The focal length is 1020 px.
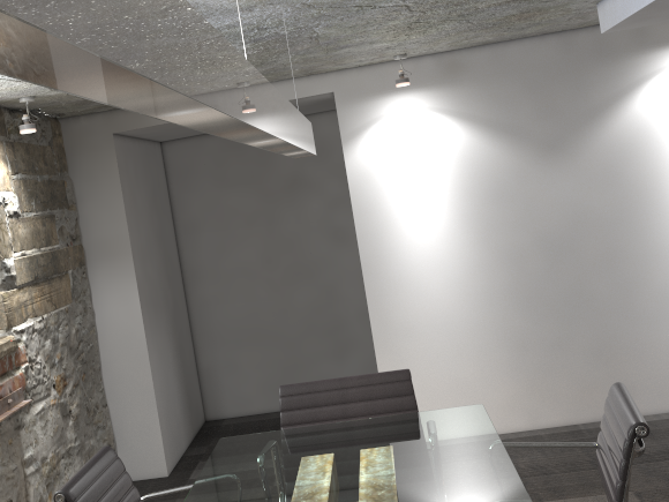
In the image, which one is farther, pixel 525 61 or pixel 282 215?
pixel 282 215

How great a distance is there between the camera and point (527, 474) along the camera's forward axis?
5041 mm

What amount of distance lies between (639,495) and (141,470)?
280cm

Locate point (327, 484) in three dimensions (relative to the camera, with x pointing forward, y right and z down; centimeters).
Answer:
(285, -2, 64)

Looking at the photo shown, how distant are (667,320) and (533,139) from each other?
122 cm

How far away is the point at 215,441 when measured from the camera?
21.8 ft

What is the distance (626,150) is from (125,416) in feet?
10.5

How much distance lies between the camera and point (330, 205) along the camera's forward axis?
7.15 meters

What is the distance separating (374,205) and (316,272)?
1.51 metres

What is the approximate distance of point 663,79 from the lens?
5677mm

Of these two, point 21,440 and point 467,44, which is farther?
point 467,44

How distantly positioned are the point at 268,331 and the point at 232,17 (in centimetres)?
395

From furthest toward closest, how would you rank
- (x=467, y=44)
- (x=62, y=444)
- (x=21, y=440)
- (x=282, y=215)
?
(x=282, y=215), (x=467, y=44), (x=62, y=444), (x=21, y=440)

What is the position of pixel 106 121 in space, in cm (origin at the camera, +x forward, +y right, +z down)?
(579, -131, -74)

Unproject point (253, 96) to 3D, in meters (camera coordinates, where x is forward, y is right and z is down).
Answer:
(1.64, -0.13, -0.25)

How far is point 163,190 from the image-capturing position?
700cm

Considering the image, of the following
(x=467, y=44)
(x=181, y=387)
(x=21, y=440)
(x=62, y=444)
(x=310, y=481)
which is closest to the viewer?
(x=310, y=481)

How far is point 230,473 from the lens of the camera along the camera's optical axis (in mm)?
3091

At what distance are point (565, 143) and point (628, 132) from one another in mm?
334

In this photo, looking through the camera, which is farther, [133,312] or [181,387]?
[181,387]

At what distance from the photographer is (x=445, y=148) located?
574cm

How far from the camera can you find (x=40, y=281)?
5.03 meters

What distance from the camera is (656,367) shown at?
5.79 metres
